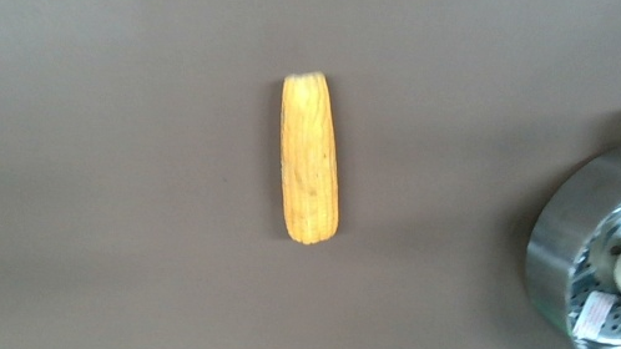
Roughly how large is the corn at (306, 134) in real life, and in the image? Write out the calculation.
Real size ≈ 15.0 cm
Endpoints: (303, 76), (313, 242)
Apparent size = √((313 − 303)² + (242 − 76)²) = 166 px
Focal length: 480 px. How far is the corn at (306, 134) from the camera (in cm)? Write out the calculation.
Distance from the camera = focal length × real size / apparent size = 480 × 15.0 / 166 = 43.4 cm
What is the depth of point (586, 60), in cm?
43.6
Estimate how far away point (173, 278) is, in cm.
51.4
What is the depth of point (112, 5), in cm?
43.0
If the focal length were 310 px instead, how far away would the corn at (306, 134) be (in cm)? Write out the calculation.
Distance from the camera = focal length × real size / apparent size = 310 × 15.0 / 166 = 28.0 cm
